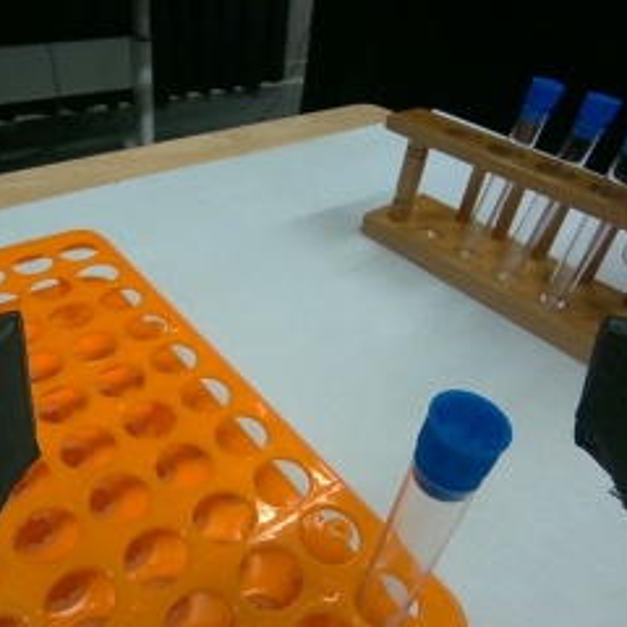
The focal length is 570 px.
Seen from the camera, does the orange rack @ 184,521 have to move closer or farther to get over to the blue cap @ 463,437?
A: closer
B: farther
A

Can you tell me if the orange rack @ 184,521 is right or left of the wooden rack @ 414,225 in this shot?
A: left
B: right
A

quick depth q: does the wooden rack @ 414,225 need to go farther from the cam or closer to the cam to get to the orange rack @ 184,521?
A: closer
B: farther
A

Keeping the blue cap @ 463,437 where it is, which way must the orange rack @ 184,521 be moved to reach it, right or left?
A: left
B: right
B

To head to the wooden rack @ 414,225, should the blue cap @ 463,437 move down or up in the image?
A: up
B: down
A

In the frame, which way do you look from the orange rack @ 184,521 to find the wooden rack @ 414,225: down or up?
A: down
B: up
B

